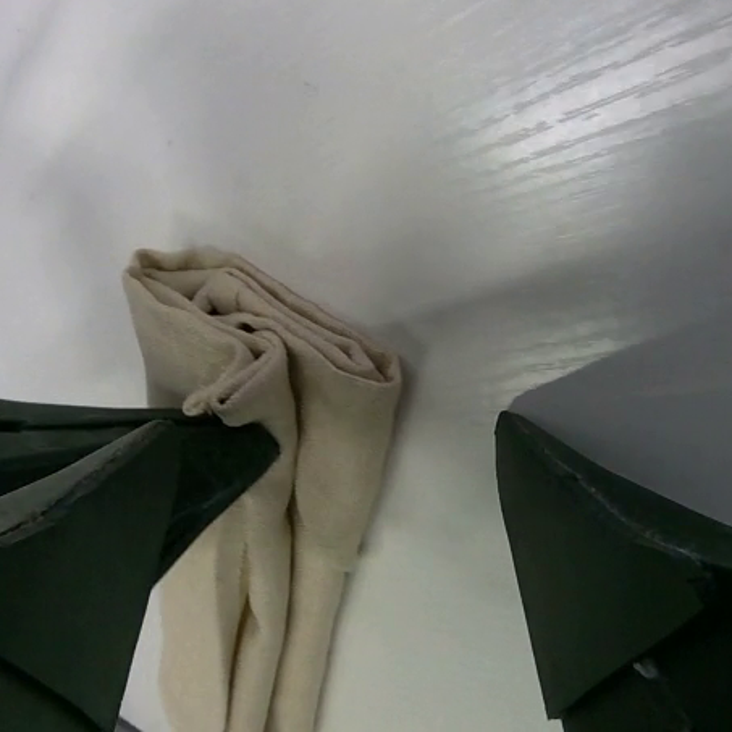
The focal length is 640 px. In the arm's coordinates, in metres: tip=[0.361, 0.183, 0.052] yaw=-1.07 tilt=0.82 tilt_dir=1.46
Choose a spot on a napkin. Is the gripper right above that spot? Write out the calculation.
Napkin: pixel (325, 427)
Spot straight below the gripper: (376, 406)
Offset right in the picture ≈ -0.015 m
Offset up in the picture ≈ -0.011 m
Picture right, in the arm's axes = (cos(yaw), sin(yaw)) = (cos(-1.07), sin(-1.07)) = (0.480, -0.877)
Picture up, in the arm's axes = (-sin(yaw), cos(yaw)) = (0.877, 0.480)
Move = offset right × picture right + offset up × picture up = -0.015 × (0.480, -0.877) + (-0.011) × (0.877, 0.480) = (-0.017, 0.008) m
Goal = tip + move = (0.361, 0.183) + (-0.017, 0.008) = (0.344, 0.191) m
Length of the move = √((-0.017)² + 0.008²) = 0.019 m
Lined up (within 0.02 m)? 0.019 < 0.02, so yes
